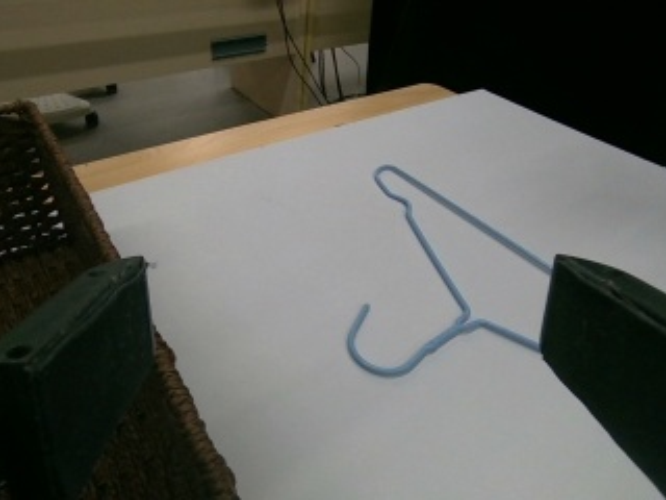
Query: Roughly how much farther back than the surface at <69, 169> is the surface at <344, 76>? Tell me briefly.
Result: Estimated 1869 millimetres.
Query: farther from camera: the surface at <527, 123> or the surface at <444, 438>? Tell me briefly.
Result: That would be the surface at <527, 123>.
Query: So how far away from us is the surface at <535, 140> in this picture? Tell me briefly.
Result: About 586 millimetres.
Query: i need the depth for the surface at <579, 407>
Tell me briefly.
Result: The surface at <579, 407> sits about 294 millimetres away.
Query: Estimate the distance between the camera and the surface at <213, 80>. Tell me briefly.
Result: It's 2151 millimetres away.
